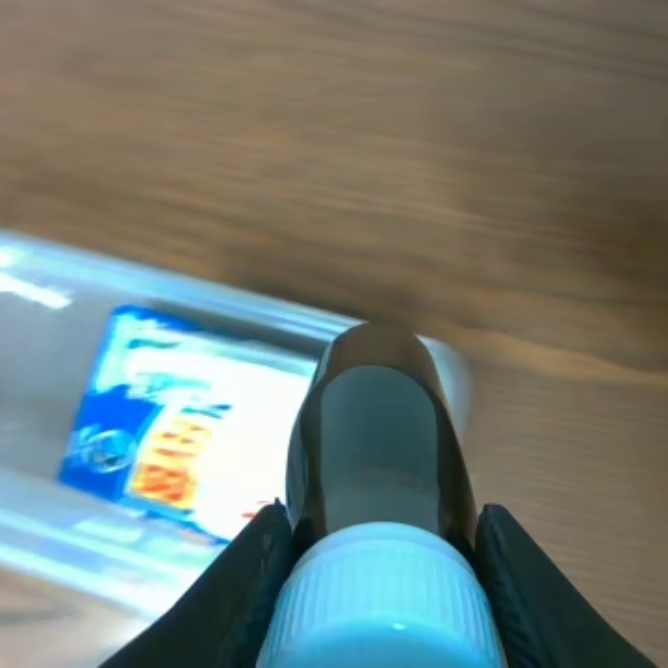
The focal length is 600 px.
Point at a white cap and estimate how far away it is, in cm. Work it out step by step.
Location: (383, 603)
Edge pixels: (281, 595), (483, 595)
Apparent span = 483 - 281 = 202 px
Physical span ≈ 2.5 cm
Depth = focal length × physical span / apparent span = 600 × 2.5 / 202 = 7.4 cm
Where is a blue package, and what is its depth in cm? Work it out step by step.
Location: (197, 390)
Edge pixels: (158, 515), (219, 332)
Apparent span = √((219 - 158)² + (515 - 332)²) = 193 px
Physical span ≈ 10.0 cm
Depth = focal length × physical span / apparent span = 600 × 10.0 / 193 = 31.1 cm
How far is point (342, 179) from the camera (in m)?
0.364
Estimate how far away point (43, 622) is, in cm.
33.6
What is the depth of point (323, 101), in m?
0.373
